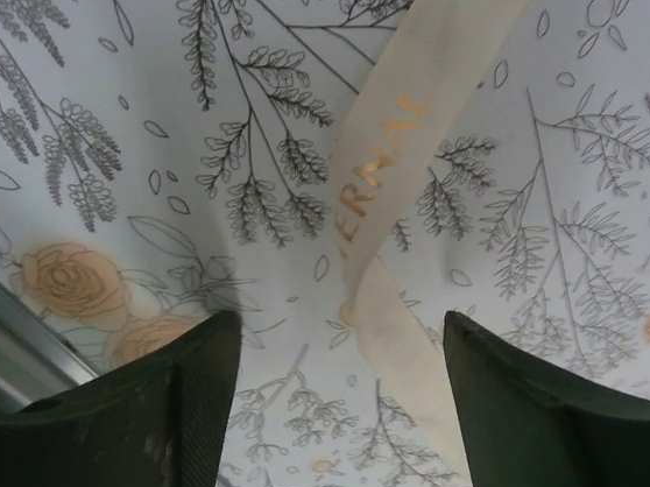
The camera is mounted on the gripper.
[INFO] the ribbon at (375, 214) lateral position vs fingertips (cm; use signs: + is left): -1.1
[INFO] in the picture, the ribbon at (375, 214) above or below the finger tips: above
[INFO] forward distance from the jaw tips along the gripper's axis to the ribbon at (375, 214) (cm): 1.9
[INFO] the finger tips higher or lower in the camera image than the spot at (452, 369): higher
